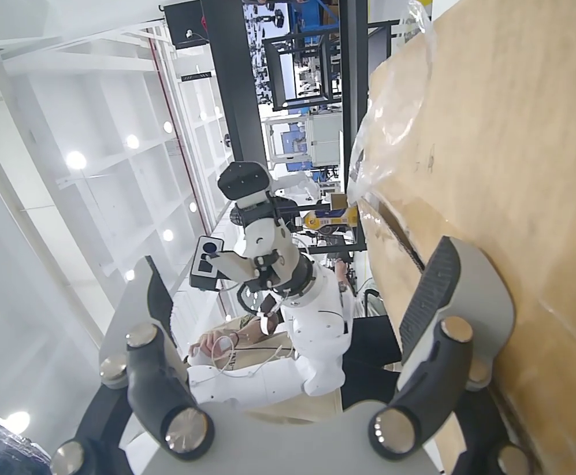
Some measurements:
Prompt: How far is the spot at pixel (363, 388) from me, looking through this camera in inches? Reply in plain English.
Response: About 29 inches from the camera.

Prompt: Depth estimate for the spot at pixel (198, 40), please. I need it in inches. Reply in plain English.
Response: Roughly 117 inches.

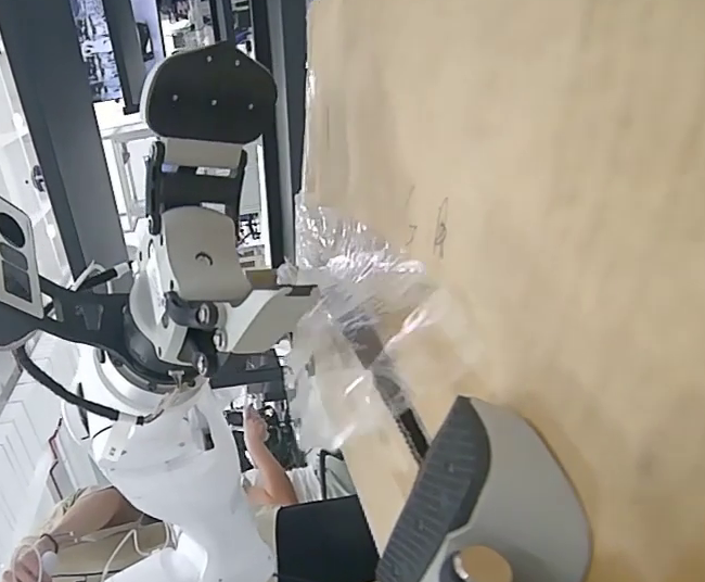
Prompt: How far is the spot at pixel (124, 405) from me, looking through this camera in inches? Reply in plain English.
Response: About 13 inches from the camera.

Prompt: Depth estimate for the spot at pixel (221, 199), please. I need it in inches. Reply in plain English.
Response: Roughly 11 inches.

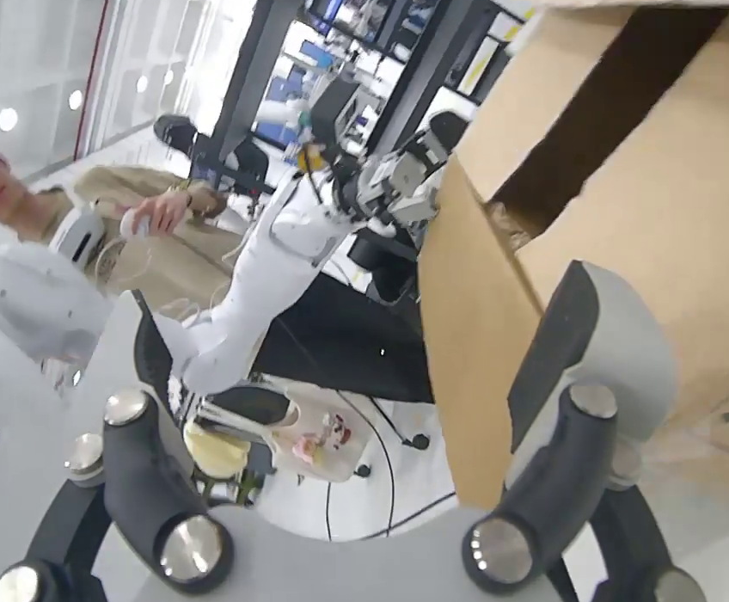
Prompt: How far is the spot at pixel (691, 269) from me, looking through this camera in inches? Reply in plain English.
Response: About 5 inches from the camera.

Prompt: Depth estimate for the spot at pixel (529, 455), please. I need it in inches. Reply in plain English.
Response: Roughly 3 inches.

